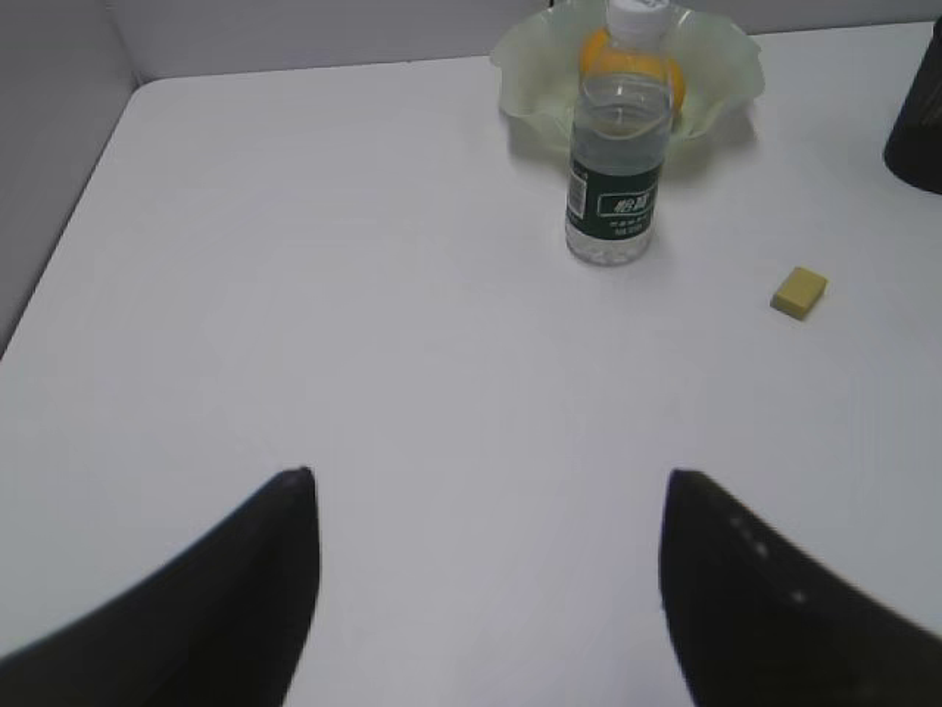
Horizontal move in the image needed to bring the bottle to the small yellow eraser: right.
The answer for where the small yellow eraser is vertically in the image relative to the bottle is down.
